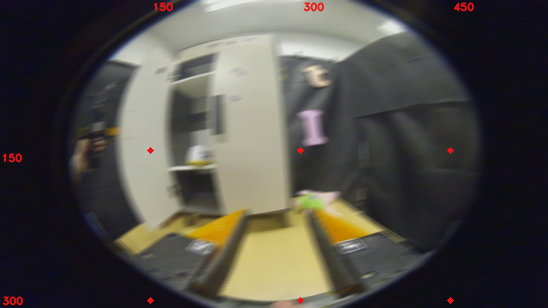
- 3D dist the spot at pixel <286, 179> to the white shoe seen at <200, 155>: 13.4 in
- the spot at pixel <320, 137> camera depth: 39.7 in
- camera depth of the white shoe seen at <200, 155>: 17.7 in
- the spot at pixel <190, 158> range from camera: 17.3 in
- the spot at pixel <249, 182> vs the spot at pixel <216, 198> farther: the spot at pixel <216, 198>
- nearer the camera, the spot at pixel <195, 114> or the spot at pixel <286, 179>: the spot at pixel <286, 179>
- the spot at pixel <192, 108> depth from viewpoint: 26.6 in
